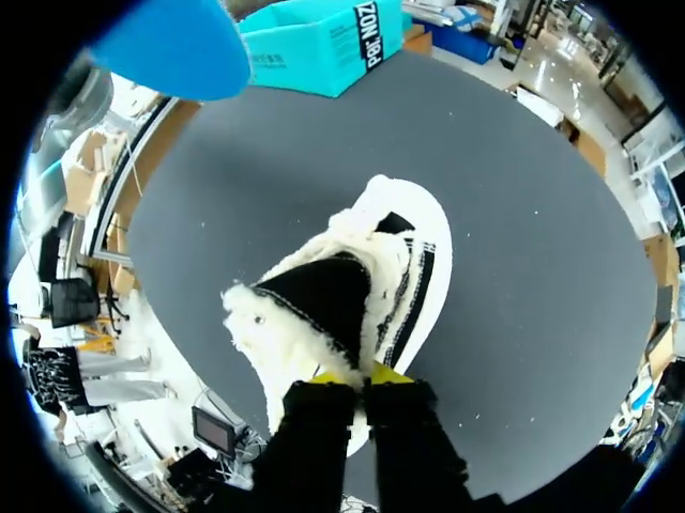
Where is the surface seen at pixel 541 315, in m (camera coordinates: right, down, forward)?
(0.222, 0.052, 0.200)

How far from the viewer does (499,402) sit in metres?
0.196

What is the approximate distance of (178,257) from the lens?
280 millimetres

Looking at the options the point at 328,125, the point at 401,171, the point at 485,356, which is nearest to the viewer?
the point at 485,356

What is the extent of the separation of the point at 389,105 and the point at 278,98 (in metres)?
0.197

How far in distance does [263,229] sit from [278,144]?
0.132m

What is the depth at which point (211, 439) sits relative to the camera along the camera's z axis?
648 millimetres

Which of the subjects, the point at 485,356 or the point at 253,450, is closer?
the point at 485,356

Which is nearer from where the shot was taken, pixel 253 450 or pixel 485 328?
pixel 485 328

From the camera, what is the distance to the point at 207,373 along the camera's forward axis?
0.826 ft

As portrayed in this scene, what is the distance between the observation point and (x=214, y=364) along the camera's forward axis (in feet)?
0.824

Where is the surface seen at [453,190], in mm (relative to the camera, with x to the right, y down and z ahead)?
(112, -95, 232)

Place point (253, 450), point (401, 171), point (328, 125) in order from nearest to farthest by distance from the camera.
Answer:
point (401, 171) → point (328, 125) → point (253, 450)

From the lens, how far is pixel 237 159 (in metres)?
0.282

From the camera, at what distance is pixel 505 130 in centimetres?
23.0

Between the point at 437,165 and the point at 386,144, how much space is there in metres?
0.068

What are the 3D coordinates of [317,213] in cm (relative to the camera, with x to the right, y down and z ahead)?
(-4.6, -6.9, 25.1)

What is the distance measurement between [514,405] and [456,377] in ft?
0.336

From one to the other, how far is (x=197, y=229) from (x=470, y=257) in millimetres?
376

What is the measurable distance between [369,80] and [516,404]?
520 mm

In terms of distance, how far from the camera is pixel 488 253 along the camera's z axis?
0.718 feet

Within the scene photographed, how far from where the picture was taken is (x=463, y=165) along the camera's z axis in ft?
0.765
